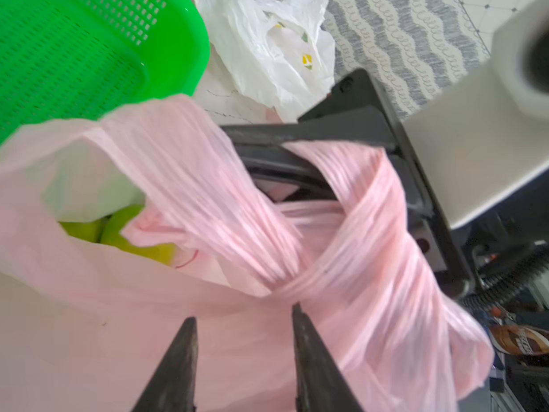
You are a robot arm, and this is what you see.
- Sideways, where's the basket at (x=36, y=23) compared to the fingertips in inches?
- Left 8.8 inches.
- Give me the range from the camera to the white plastic bag at (x=272, y=44). Answer in inches.
- 17.1 inches.
- How far forward of the tool tip is the basket at (x=36, y=23), along the tool axis in inches?
- 11.2 inches.
- Does the end effector have to travel left to line up with the white plastic bag at (x=272, y=44)?
- Nope.
